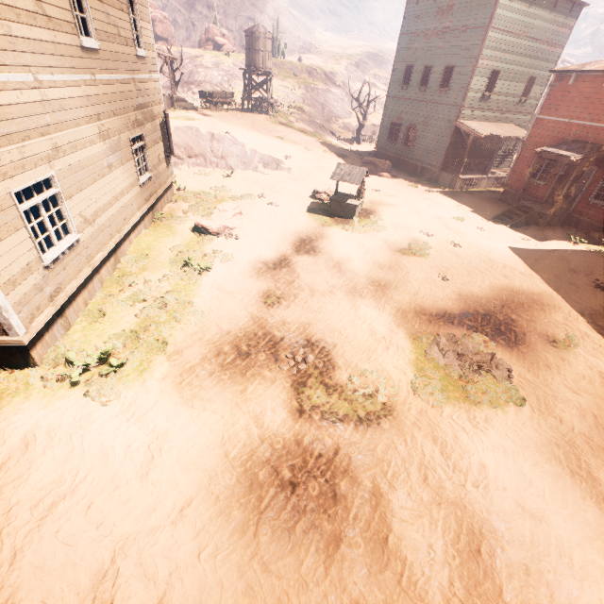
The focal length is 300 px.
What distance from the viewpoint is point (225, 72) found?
39156mm

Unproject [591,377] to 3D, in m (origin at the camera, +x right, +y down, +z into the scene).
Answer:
(7.36, 1.91, 7.69)

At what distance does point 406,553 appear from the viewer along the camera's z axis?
4469 mm

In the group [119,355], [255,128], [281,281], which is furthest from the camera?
[255,128]

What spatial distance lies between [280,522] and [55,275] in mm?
6861

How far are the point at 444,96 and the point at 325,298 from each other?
20.7m

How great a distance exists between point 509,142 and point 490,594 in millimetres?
29476

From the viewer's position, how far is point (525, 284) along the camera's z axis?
1134 cm

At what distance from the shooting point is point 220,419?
5.91 meters

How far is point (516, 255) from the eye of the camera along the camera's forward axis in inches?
529

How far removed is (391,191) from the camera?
67.0 feet

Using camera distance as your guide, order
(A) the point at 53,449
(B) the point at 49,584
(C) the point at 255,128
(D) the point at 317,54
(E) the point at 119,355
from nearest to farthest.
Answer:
(B) the point at 49,584 → (A) the point at 53,449 → (E) the point at 119,355 → (C) the point at 255,128 → (D) the point at 317,54

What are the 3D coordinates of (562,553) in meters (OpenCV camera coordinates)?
(4.01, 3.86, 4.64)

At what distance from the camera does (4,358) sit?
6.22m

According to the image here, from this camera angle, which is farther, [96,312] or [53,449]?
[96,312]

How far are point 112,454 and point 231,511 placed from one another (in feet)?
7.60

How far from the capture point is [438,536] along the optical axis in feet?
15.3

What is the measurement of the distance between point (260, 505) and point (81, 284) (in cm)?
704

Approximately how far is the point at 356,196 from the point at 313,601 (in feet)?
50.0

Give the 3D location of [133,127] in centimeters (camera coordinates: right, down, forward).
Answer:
(-590, -610, 1058)

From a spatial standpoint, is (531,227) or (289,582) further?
(531,227)

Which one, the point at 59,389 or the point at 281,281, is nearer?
the point at 59,389

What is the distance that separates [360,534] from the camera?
181 inches
